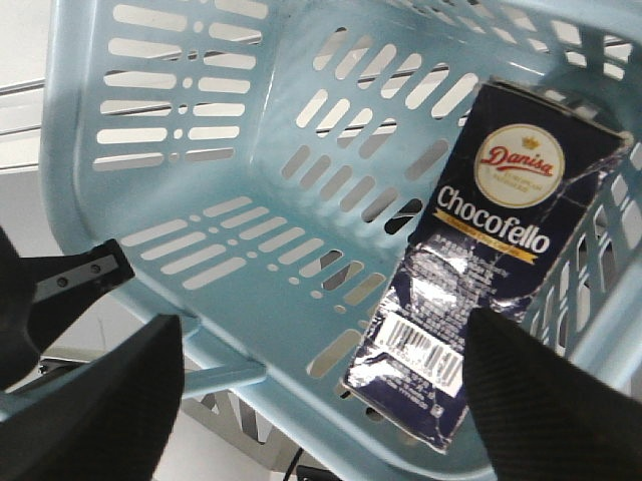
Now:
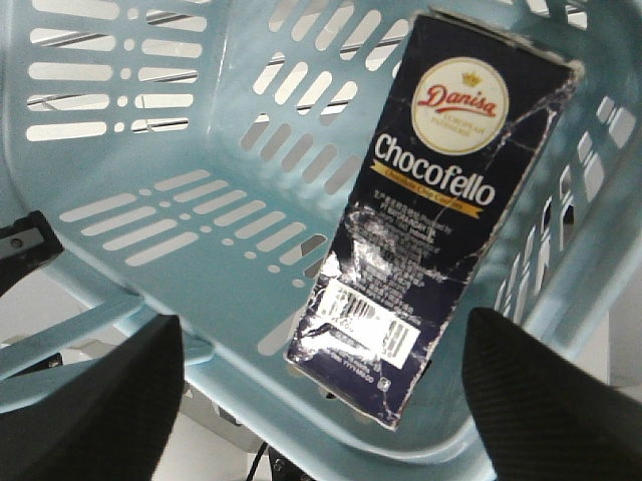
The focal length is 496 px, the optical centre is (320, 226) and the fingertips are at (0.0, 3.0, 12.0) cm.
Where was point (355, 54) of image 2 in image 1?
[396, 93]
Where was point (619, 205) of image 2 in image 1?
out of view
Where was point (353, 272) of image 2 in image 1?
[411, 306]
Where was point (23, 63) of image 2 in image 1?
[96, 101]
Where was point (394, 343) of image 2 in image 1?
[449, 373]
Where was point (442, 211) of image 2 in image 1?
[500, 257]
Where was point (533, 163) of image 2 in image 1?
[584, 218]
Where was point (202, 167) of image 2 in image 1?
[245, 194]
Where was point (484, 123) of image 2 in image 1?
[541, 182]
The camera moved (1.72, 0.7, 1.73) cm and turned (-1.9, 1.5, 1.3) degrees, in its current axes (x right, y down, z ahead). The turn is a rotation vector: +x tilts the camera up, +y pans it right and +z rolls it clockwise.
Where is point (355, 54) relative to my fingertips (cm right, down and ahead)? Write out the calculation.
Same point in image 1: (396, 93)
Lens distortion: small
Corrected for the turn = (396, 93) rotated by (1.9, -1.5, -1.3) degrees = (380, 74)
Shift in x = 380 - 355 = 25 px
Pixels from centre = 380 - 320 = 60 px
Depth = (focal length × move right - pixels from centre × move ahead) / shift = (496 × 1.72 - 60 × 1.73) / 25 = (853.12 - 103.8) / 25 = 749.32 / 25 = 30.0 cm
Right of the camera = (x - centre x) × depth / focal length = (355 - 320) × 30.0 / 496 = 2.1 cm
Down from the camera = (y - centre y) × depth / focal length = (54 - 226) × 30.0 / 496 = -10.4 cm
Offset = (right, down, depth) - fingertips = (2.1, -10.4, 30.0) - (0.0, 3.0, 12.0) = (2.1, -13.4, 18.0) cm
Would closing now pinch that exact spot? no
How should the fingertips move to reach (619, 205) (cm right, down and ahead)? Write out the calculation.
Same point in image 1: out of view, so can't triangulate
Depth ≈ 12.7 cm
Right of the camera = (x - centre x) × depth / focal length = (619 - 320) × 12.7 / 496 = 7.7 cm
Down from the camera = (y - centre y) × depth / focal length = (205 - 226) × 12.7 / 496 = -0.5 cm
Offset = (right, down, depth) - fingertips = (7.7, -0.5, 12.7) - (0.0, 3.0, 12.0) = (7.7, -3.5, 0.7) cm
Would closing now pinch that exact spot? no
